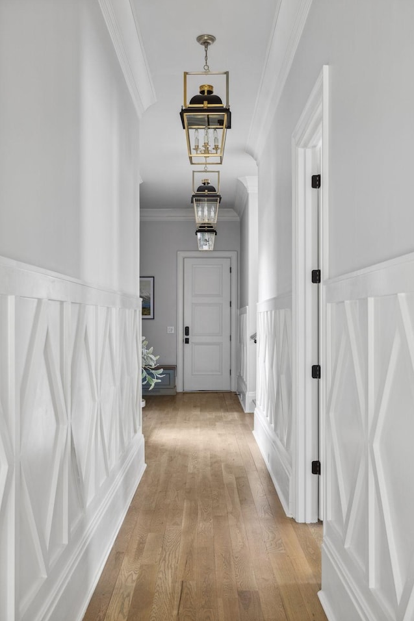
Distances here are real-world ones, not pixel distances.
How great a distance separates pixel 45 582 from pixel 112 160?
2.16 meters

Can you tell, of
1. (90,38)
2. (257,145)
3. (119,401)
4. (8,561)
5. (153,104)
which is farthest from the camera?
(257,145)

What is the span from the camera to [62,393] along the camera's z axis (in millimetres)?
1902

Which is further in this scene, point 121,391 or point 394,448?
point 121,391

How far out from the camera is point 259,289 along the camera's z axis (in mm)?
5222

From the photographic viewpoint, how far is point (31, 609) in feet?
5.08

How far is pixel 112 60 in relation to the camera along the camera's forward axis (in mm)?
2998

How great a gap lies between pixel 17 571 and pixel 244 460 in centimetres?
304

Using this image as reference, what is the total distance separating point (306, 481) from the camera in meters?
2.93

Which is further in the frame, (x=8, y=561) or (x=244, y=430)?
(x=244, y=430)

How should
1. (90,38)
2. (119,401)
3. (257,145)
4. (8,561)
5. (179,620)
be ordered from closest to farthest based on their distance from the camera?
1. (8,561)
2. (179,620)
3. (90,38)
4. (119,401)
5. (257,145)

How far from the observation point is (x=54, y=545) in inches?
71.9

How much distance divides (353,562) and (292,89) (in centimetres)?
255

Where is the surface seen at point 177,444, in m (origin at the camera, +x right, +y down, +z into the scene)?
(-0.27, 1.21, 4.88)

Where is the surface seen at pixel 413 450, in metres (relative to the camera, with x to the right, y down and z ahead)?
(0.48, 0.33, 1.26)

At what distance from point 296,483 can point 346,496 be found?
108cm

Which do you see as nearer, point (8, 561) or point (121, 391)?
point (8, 561)

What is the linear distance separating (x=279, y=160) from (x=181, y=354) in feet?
16.7

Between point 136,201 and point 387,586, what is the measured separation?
3.13 meters

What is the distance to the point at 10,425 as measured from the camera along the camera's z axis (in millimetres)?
1395

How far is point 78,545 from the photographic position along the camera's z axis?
2.11 meters

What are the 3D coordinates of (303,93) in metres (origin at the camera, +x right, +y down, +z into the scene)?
(0.51, -1.13, 2.82)

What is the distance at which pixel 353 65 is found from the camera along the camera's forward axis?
186 cm
